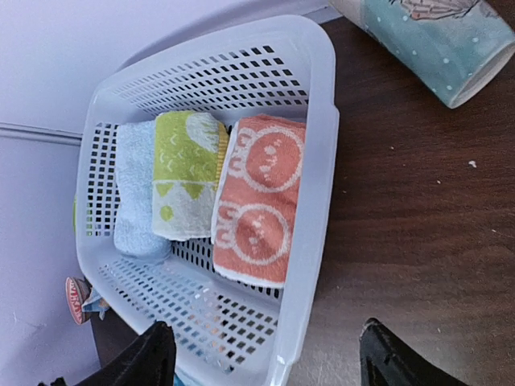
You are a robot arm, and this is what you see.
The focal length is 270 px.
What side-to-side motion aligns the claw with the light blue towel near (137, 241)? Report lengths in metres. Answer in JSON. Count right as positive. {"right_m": -0.156}
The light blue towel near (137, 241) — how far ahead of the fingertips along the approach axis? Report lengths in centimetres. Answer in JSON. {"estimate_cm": 19.6}
